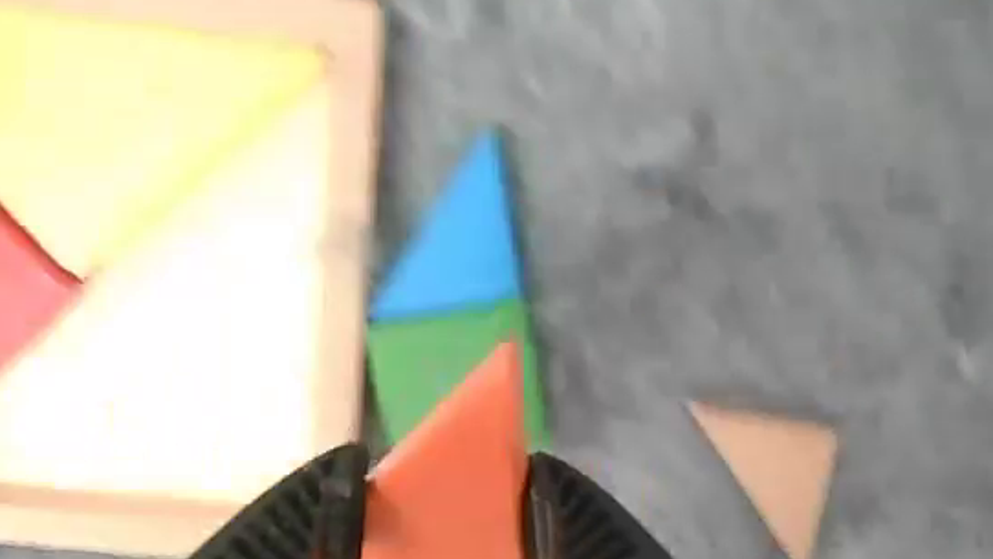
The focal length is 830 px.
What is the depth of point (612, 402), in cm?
18.7
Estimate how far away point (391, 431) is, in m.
0.179
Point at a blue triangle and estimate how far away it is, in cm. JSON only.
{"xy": [455, 242], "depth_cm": 17.0}
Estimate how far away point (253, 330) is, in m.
0.177
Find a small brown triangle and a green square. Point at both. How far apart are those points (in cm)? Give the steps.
Small brown triangle: pixel (777, 470), depth ≈ 18.8 cm
Green square: pixel (429, 369), depth ≈ 17.5 cm
Offset in the image plane ≈ 8.1 cm
Depth offset = 18.8 − 17.5 = 1.3 cm
Distance = √(offset in the image plane² + depth offset²) = √(8.1² + 1.3²) = 8.2 cm
